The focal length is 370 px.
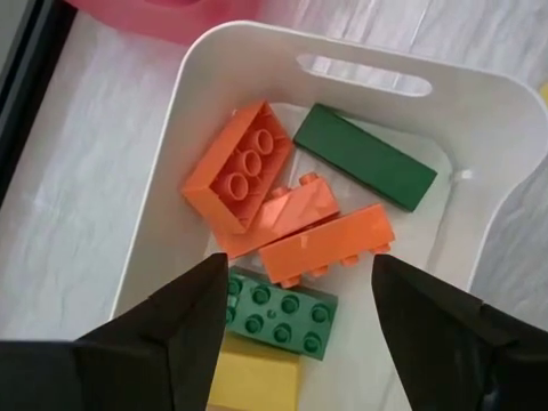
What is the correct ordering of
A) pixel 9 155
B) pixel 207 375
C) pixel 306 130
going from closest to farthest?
pixel 207 375 → pixel 306 130 → pixel 9 155

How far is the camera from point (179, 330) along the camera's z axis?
6.5 cm

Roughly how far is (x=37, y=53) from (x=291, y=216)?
0.683ft

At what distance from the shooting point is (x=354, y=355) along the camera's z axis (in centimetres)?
21.2

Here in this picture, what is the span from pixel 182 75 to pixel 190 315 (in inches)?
4.36

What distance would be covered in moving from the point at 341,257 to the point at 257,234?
44 mm

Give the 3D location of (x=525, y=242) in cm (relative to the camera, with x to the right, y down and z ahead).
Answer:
(13.4, 2.0, 20.2)

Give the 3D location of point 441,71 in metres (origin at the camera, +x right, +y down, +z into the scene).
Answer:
(0.061, -0.049, 0.138)

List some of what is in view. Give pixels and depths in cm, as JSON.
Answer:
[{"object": "white bin", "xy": [510, 114], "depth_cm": 14.0}]

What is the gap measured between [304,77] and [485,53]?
0.11m

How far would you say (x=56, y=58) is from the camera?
0.827ft

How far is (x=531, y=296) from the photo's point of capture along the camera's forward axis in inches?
7.89

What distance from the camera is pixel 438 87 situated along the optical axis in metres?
0.15

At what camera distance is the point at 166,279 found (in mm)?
191

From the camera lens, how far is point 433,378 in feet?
0.24

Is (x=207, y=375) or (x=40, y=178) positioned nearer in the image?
(x=207, y=375)

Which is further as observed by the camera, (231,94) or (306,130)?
(306,130)

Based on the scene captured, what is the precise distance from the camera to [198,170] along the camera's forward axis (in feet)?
0.60
